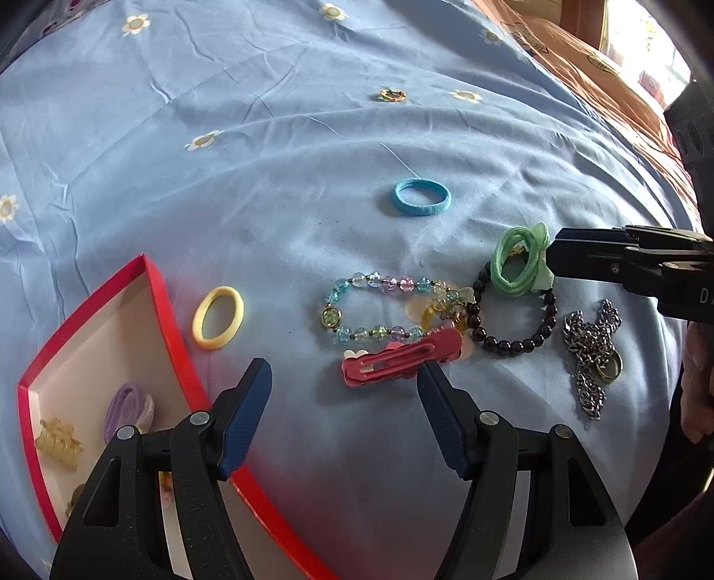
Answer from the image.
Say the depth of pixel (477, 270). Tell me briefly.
Looks like 15.0 centimetres.
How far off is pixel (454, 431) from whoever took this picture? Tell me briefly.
Somewhere near 7.2 centimetres.
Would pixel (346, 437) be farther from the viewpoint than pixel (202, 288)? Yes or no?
no
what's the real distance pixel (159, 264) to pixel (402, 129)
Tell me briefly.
I'd say 23.7 centimetres.
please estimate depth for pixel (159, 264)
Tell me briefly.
About 18.0 centimetres.
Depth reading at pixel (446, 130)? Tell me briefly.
That's 21.2 centimetres.
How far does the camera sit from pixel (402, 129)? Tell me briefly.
21.6 centimetres from the camera.
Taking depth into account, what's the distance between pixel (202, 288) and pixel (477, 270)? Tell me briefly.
Around 17.4 centimetres.
